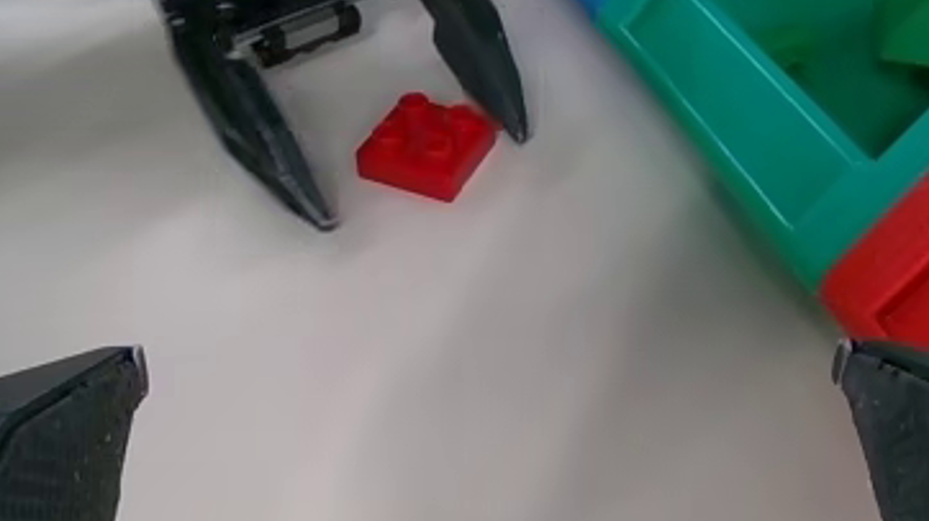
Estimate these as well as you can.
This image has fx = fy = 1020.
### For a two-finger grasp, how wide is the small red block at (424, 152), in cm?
3.2 centimeters

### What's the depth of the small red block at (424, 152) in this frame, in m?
0.288 meters

